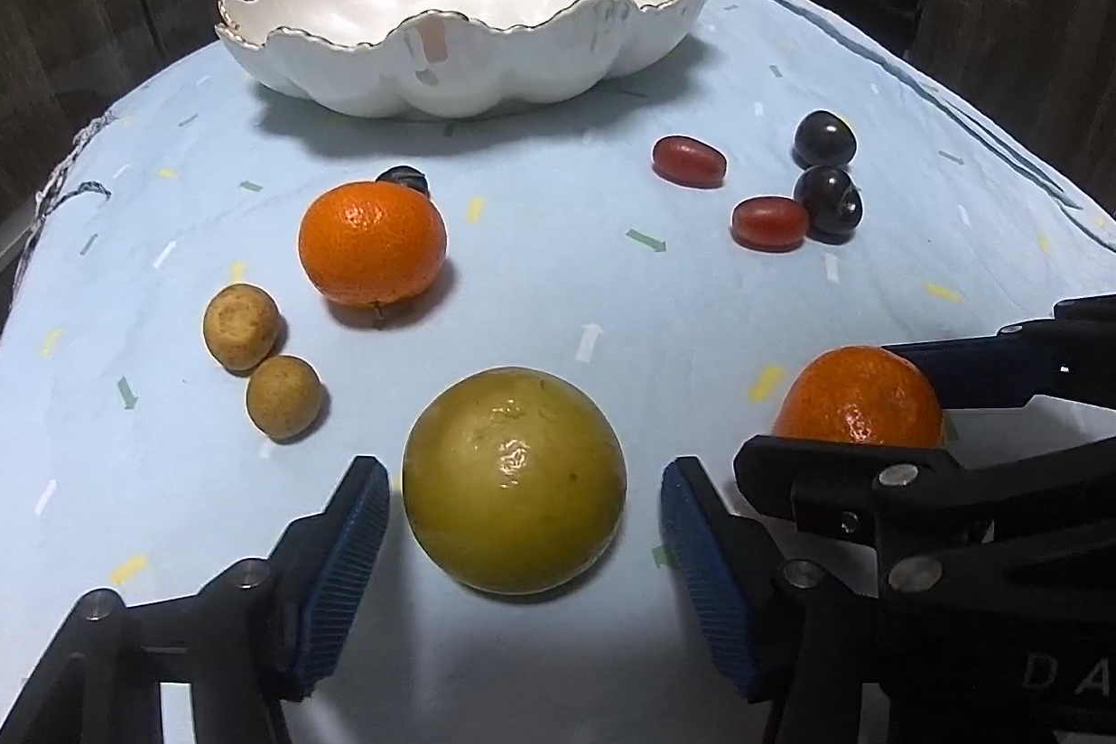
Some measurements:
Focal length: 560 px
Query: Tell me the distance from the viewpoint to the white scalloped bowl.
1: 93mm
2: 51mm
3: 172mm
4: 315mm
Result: 3
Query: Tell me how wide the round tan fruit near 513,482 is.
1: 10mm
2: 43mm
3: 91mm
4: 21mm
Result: 2
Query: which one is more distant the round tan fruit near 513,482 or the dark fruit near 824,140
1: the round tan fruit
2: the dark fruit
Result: 2
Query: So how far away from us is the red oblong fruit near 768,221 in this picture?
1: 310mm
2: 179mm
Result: 2
